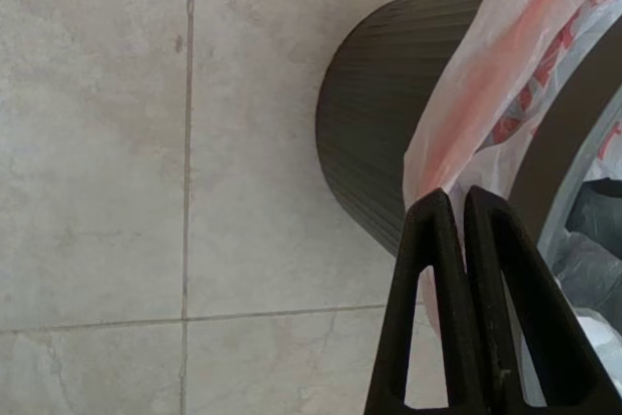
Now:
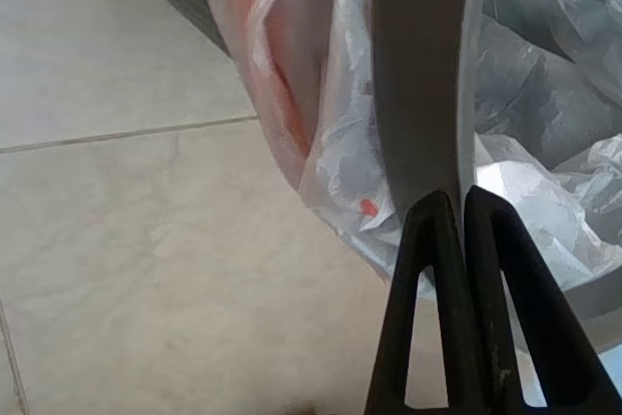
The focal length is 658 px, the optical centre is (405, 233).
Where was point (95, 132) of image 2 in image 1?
[276, 309]
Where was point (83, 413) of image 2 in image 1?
out of view
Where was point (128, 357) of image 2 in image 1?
out of view
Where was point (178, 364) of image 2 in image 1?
out of view
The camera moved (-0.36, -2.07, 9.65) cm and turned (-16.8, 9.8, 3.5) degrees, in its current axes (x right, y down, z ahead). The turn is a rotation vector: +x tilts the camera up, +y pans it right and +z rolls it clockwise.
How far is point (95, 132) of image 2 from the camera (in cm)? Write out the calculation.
Match in image 1: (276, 309)
Lens distortion: small
With the camera's turn undone = (276, 309) rotated by (16.8, -9.8, -3.5) degrees = (151, 125)
Disparity in x = 151 − 95 = 56 px
Pixels from centre = 151 − 405 = -254 px
Depth = (focal length × move right − pixels from centre × move ahead) / disparity = (658 × (-0.36) − (-254) × 9.65) / 56 = (-236.88 − (-2451.1)) / 56 = 2214.22 / 56 = 39.5 cm
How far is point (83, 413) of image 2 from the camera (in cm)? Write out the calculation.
Match in image 1: out of view, so can't triangulate
Estimated depth ≈ 47.0 cm
